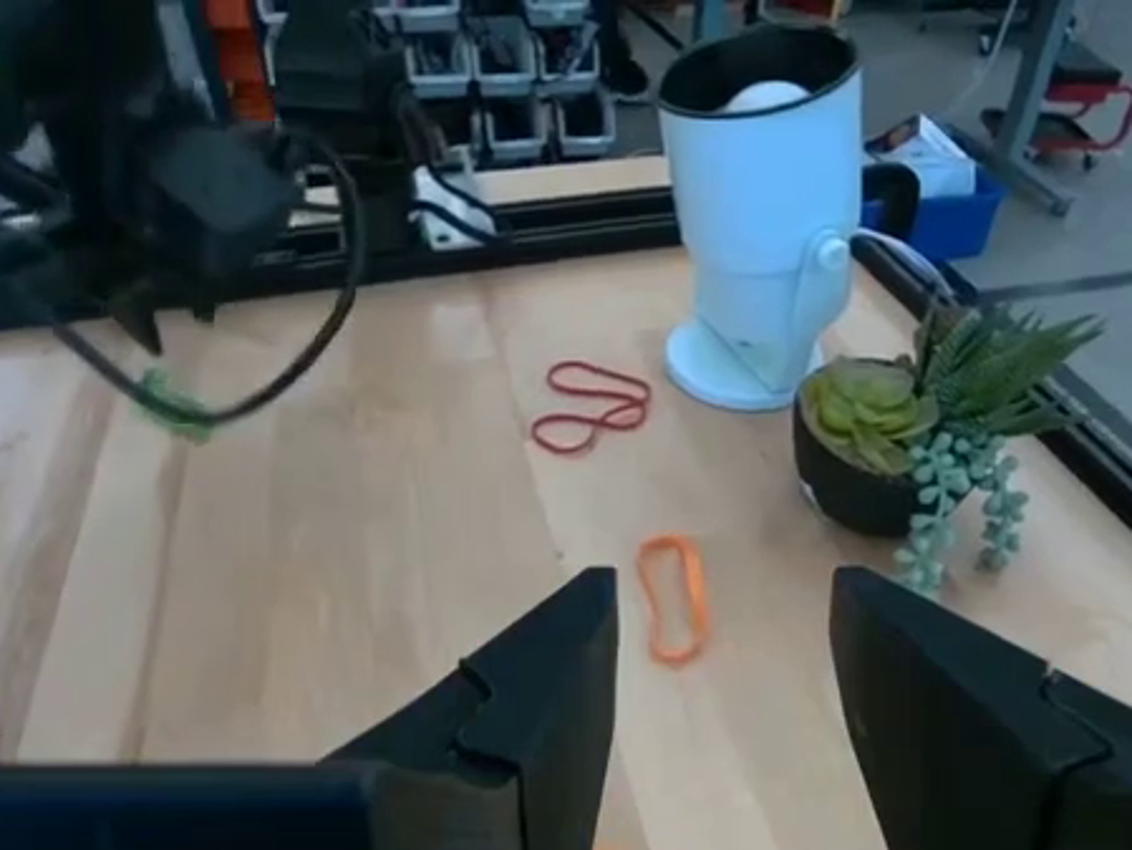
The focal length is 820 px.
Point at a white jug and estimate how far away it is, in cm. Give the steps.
Position in the image: (760, 215)
Opposite edges: (677, 220), (861, 215)
Size in the image = sqrt((861 - 677)^2 + (220 - 215)^2) = 184 px
Actual size: about 10.0 cm
Distance = focal length * actual size / size in the image = 820 * 10.0 / 184 = 44.6 cm
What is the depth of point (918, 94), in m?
3.313
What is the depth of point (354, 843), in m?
0.035
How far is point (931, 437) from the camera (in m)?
0.385
